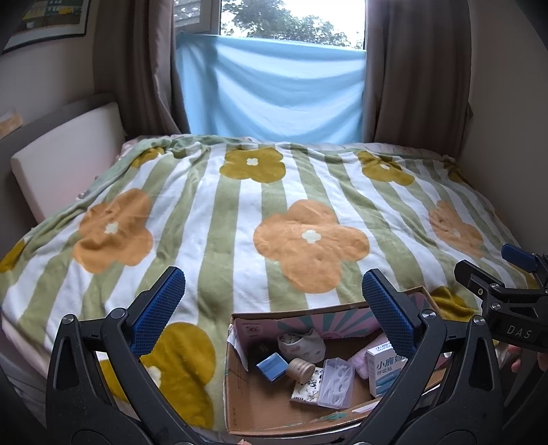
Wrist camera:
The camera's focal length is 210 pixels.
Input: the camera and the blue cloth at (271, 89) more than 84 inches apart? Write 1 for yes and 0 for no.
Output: 0
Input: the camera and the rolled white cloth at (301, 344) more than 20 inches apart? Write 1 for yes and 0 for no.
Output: 0
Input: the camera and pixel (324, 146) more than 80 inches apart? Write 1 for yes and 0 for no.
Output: 0
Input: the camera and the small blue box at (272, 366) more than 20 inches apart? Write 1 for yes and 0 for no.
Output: 0
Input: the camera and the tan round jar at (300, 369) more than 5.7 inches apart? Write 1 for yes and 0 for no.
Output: 1
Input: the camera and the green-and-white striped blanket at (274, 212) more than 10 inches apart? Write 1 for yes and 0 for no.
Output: 1
